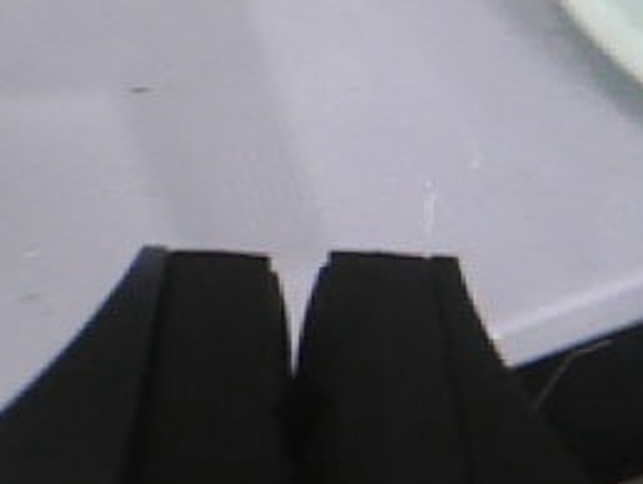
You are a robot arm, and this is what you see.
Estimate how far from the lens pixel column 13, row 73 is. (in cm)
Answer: 30.7
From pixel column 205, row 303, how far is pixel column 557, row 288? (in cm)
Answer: 20.6
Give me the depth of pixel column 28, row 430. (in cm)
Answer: 8.6
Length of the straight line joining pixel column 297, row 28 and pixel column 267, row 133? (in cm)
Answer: 2.7
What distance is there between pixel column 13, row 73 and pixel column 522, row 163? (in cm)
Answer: 13.0
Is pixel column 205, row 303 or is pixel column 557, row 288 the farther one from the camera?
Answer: pixel column 557, row 288
